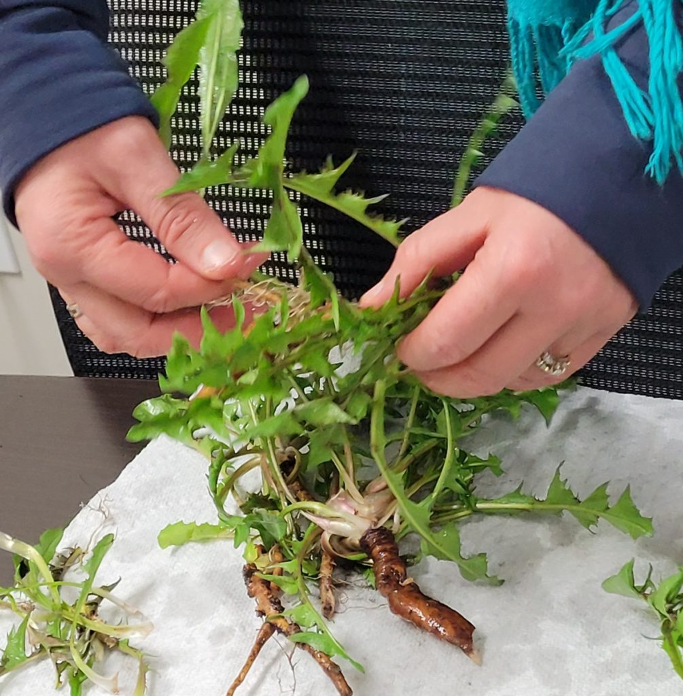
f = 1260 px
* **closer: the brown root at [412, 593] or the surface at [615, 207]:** The surface at [615, 207]
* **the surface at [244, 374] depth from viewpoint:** 43 cm
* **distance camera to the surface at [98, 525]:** 55 cm
